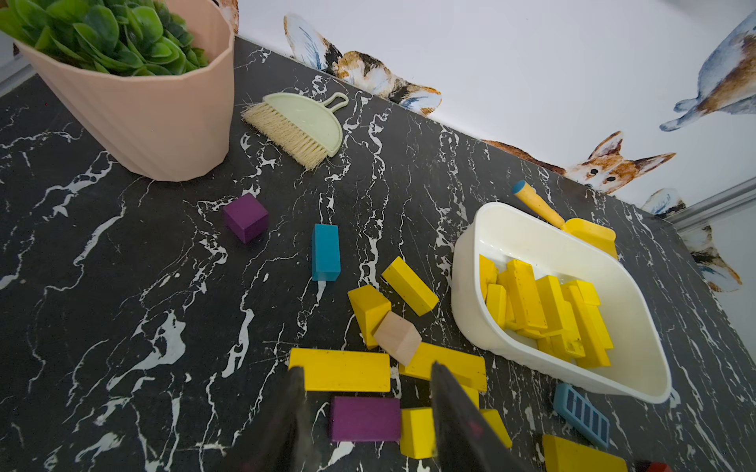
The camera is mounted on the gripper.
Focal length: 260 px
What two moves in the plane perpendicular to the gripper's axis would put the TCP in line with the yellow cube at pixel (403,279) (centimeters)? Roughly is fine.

Aligning the claw with the yellow cube at pixel (403,279) in the gripper's frame takes 3 centimeters to the right and 8 centimeters down.

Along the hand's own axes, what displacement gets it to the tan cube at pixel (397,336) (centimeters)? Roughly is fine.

In the end effector's own frame, reaching the tan cube at pixel (397,336) takes a move of 2 centimeters to the right, 10 centimeters down and 11 centimeters forward.

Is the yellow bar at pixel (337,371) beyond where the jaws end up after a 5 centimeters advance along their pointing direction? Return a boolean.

true

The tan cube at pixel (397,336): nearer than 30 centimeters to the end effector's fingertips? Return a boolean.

true

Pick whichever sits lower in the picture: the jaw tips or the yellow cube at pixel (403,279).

The jaw tips are lower in the picture.

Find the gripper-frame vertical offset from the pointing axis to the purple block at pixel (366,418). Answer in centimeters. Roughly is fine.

The up/down offset of the purple block at pixel (366,418) from the tool axis, in the gripper frame, is 14 centimeters down.

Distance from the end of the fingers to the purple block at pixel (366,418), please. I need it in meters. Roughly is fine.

0.15 meters.

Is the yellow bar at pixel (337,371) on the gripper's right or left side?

I'd say left.

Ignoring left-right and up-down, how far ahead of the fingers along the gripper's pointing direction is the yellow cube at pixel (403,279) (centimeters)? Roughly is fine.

16 centimeters more.

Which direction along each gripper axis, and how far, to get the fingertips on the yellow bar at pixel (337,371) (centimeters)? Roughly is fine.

The hand-frame displacement from the fingertips to the yellow bar at pixel (337,371) is 3 centimeters to the left, 12 centimeters down and 9 centimeters forward.

